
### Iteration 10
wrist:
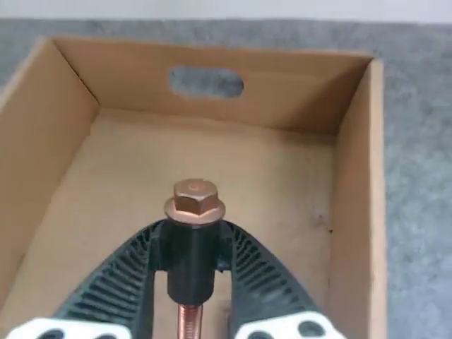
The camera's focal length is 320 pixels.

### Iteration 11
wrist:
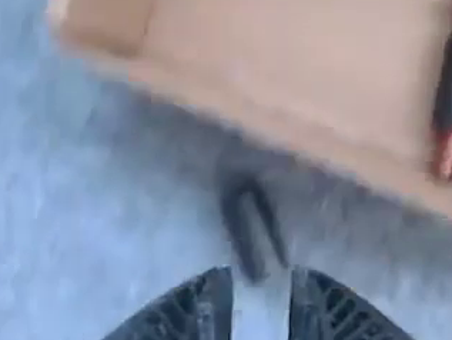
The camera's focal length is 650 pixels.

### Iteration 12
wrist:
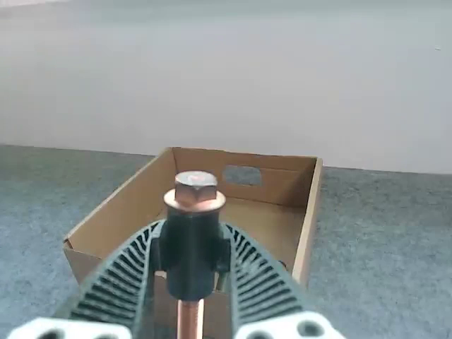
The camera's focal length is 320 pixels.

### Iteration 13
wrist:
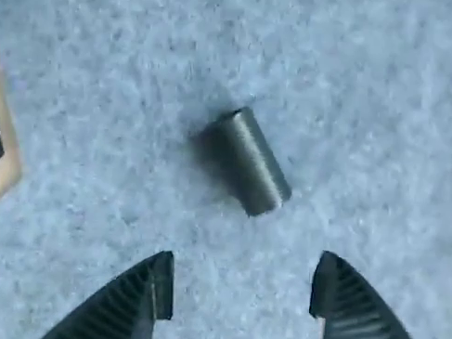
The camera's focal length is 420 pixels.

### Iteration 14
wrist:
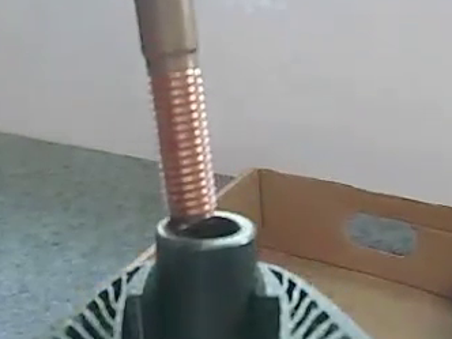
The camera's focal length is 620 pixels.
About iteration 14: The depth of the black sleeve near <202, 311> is 11.1 centimetres.
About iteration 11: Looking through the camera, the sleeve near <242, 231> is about 25.5 centimetres away.
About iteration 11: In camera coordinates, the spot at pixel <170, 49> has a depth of 25.8 centimetres.
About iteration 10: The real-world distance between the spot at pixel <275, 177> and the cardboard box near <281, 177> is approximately 0.5 centimetres.
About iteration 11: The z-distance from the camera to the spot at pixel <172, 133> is 26.7 centimetres.
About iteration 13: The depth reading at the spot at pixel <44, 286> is 15.4 centimetres.
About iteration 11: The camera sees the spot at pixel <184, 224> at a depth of 26.9 centimetres.
